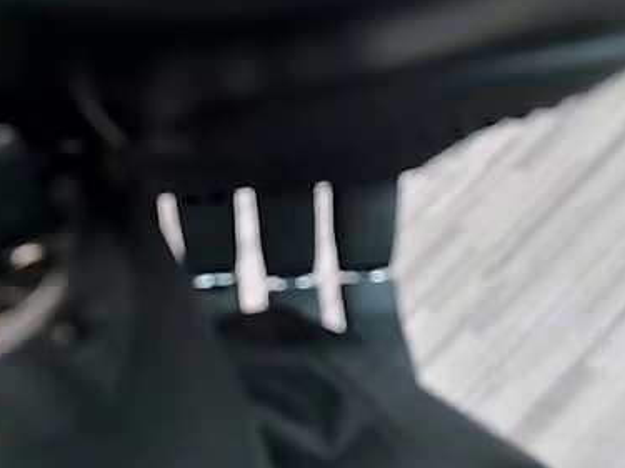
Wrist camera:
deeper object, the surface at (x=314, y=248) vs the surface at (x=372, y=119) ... The surface at (x=314, y=248)
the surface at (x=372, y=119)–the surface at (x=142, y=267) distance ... 0.035 m
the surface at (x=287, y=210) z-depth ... 0.109 m
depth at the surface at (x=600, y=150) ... 0.836 m
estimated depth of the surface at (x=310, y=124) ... 0.065 m
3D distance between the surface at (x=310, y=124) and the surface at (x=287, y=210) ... 0.045 m
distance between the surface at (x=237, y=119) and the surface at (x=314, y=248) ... 0.059 m
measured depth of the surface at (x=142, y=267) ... 0.059 m
